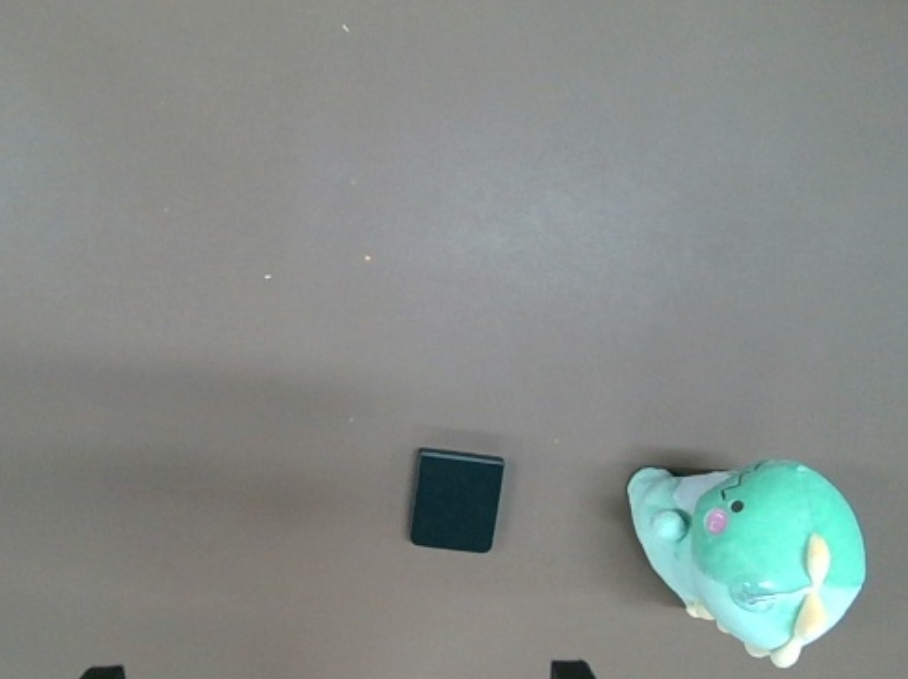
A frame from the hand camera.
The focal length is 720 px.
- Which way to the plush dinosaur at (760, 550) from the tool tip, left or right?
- Right for the plush dinosaur at (760, 550).
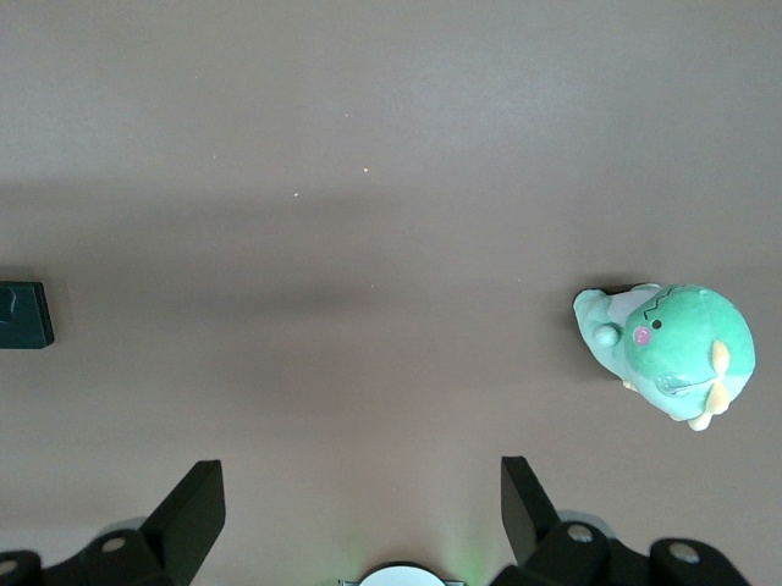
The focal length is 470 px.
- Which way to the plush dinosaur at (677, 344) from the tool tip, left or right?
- Right for the plush dinosaur at (677, 344).
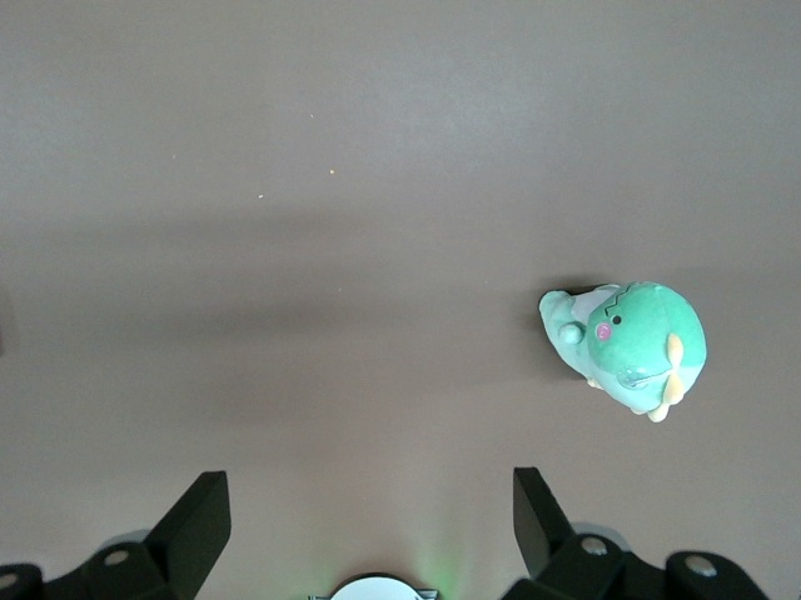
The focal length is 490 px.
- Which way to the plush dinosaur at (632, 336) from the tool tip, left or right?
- Right for the plush dinosaur at (632, 336).
